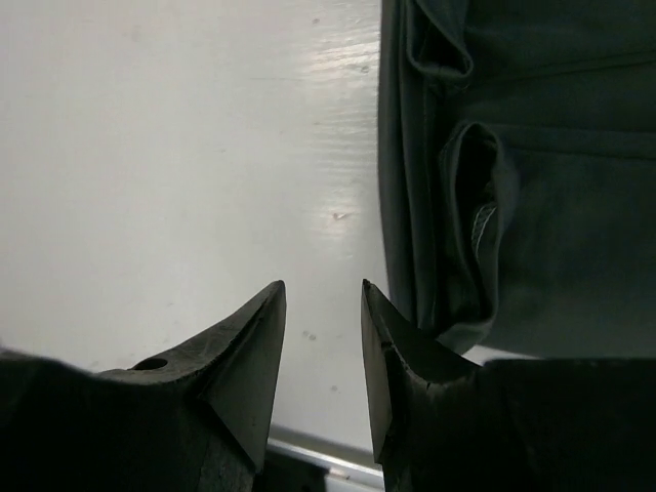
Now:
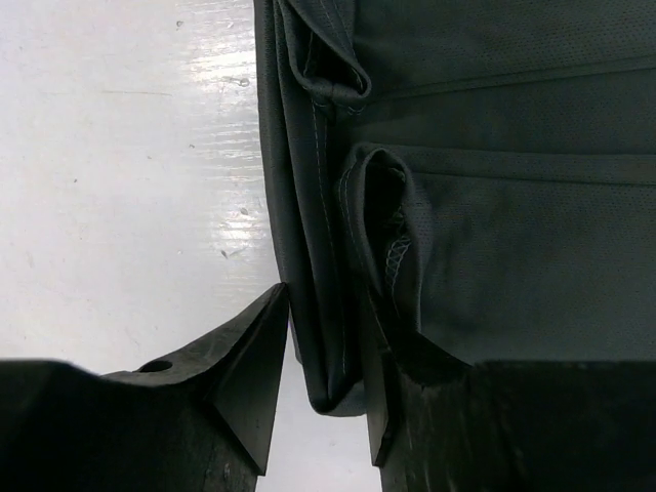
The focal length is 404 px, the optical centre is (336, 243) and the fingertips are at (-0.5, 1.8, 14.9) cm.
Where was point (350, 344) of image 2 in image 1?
[439, 294]
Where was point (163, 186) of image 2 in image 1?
[291, 156]
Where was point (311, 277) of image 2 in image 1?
[411, 235]
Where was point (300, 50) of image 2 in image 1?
[417, 38]
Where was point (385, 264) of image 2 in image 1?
[473, 225]
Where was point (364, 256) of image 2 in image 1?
[451, 216]
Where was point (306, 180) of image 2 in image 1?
[414, 151]
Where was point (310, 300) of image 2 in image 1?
[408, 255]
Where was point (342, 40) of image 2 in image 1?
[454, 28]
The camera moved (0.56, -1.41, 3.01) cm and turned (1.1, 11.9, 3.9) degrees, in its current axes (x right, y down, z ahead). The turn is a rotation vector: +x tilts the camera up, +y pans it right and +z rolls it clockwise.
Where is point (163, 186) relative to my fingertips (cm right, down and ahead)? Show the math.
Match in image 1: (291, 156)
Lens distortion: small
With the camera's turn undone = (291, 156) rotated by (-1.1, -11.9, -3.9) degrees = (197, 166)
Disparity in x = 197 - 163 = 34 px
Pixels from centre = 197 - 336 = -139 px
Depth = (focal length · move right - pixels from centre · move ahead) / disparity = (404 · 0.56 - (-139) · 3.01) / 34 = (226.24 - (-418.39)) / 34 = 644.63 / 34 = 19.0 cm
Right of the camera = (x - centre x) · depth / focal length = (163 - 336) · 19.0 / 404 = -8.1 cm
Down from the camera = (y - centre y) · depth / focal length = (186 - 243) · 19.0 / 404 = -2.7 cm
From the fingertips = (right, down, depth) - fingertips = (-8.1, -2.7, 19.0) - (-0.5, 1.8, 14.9) = (-7.6, -4.5, 4.1) cm
Between the fingers? no
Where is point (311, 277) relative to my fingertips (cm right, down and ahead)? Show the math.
Match in image 1: (411, 235)
Lens distortion: small
With the camera's turn undone = (411, 235) rotated by (-1.1, -11.9, -3.9) degrees = (326, 241)
Disparity in y = 241 - 277 = -36 px
Pixels from centre = 241 - 243 = -2 px
Depth = (focal length · move down - pixels from centre · move ahead) / disparity = (404 · (-1.41) - (-2) · 3.01) / (-36) = (-569.64 - (-6.02)) / (-36) = -563.62 / (-36) = 15.7 cm
Right of the camera = (x - centre x) · depth / focal length = (311 - 336) · 15.7 / 404 = -1.0 cm
Down from the camera = (y - centre y) · depth / focal length = (277 - 243) · 15.7 / 404 = 1.3 cm
From the fingertips = (right, down, depth) - fingertips = (-1.0, 1.3, 15.7) - (-0.5, 1.8, 14.9) = (-0.5, -0.5, 0.8) cm
Between the fingers? maybe
